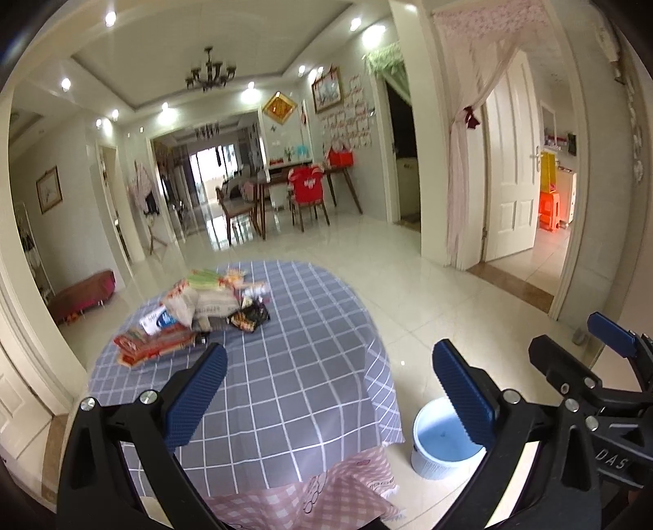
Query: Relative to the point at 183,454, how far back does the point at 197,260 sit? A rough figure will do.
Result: It's 2.6 meters deeper.
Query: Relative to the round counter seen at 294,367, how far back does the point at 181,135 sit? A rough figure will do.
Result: It's 3.7 meters deeper.
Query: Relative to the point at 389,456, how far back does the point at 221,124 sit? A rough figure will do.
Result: It's 3.5 meters deeper.
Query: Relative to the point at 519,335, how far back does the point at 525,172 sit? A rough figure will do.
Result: It's 0.5 meters deeper.
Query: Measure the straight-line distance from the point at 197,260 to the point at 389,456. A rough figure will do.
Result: Estimated: 2.9 meters.
